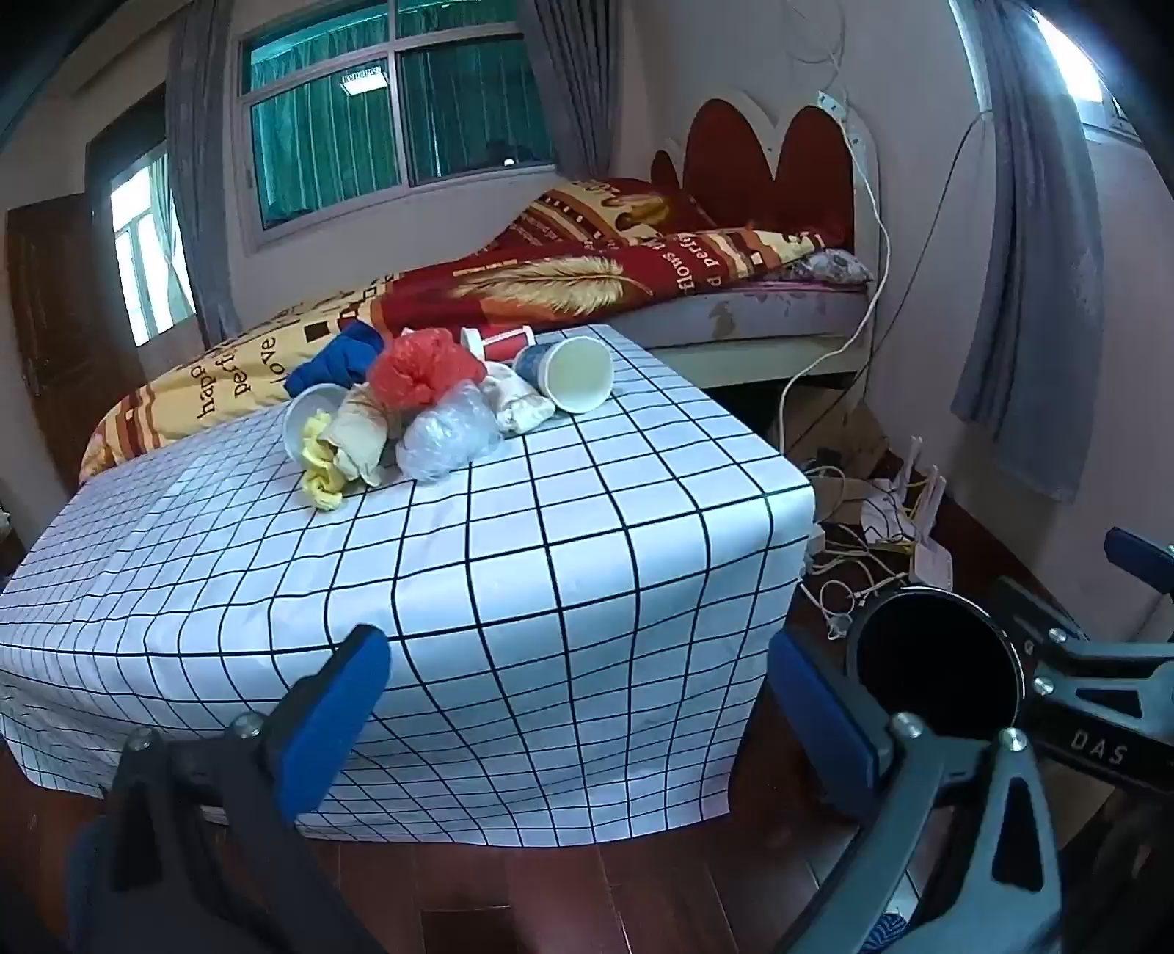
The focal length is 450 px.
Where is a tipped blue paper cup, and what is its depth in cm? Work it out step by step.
Location: (569, 374)
Endpoints: (541, 342), (608, 399)
Apparent size = sqrt((608 - 541)^2 + (399 - 342)^2) = 88 px
True size: about 8.1 cm
Distance from the camera = focal length * true size / apparent size = 450 * 8.1 / 88 = 41.4 cm
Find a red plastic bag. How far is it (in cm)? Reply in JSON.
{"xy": [418, 371], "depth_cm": 30.2}
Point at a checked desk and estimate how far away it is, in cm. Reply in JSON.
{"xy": [514, 586], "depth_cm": 24.2}
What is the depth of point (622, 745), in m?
0.374
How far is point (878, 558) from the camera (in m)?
0.762
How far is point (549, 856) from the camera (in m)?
0.435
